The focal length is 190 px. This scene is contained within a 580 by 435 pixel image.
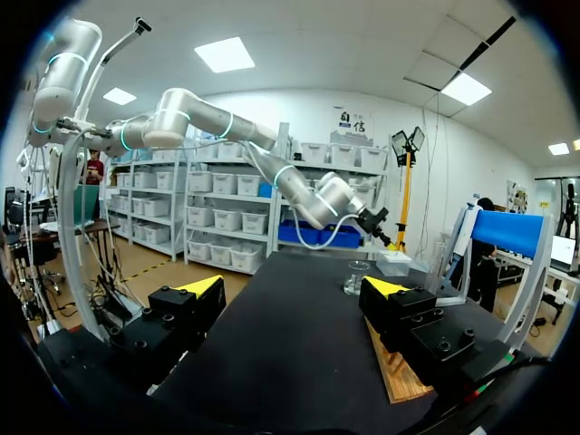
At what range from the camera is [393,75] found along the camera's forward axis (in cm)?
167.3

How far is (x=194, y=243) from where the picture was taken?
2.132 metres

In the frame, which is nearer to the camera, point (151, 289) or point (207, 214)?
point (151, 289)

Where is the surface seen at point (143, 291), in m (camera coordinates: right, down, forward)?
(-1.466, 0.775, 1.314)

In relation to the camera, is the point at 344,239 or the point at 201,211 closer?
the point at 344,239

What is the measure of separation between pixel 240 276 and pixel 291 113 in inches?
88.46

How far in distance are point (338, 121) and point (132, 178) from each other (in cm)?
334.5

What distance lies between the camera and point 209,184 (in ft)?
6.893

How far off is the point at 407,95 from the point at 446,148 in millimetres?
1030

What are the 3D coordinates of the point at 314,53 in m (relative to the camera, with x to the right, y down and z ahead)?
(0.225, -1.784, 1.591)

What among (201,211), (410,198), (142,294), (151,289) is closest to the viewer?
(142,294)

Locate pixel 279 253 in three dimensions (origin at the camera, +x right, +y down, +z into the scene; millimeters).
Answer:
(-63, 181, 823)

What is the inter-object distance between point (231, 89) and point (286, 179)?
9.132 feet

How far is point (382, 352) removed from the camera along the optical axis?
0.732 feet

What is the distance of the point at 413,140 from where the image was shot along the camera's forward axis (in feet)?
4.958

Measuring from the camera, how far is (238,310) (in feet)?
1.182

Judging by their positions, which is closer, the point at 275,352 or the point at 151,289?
the point at 275,352

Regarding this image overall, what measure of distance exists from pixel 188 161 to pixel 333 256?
2186 millimetres

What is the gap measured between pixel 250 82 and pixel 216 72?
0.542 m

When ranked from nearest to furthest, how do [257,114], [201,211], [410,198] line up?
1. [201,211]
2. [410,198]
3. [257,114]

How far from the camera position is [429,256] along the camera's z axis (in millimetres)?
2281

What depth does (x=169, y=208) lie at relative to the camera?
266.5 centimetres

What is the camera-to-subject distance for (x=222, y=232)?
2087 millimetres
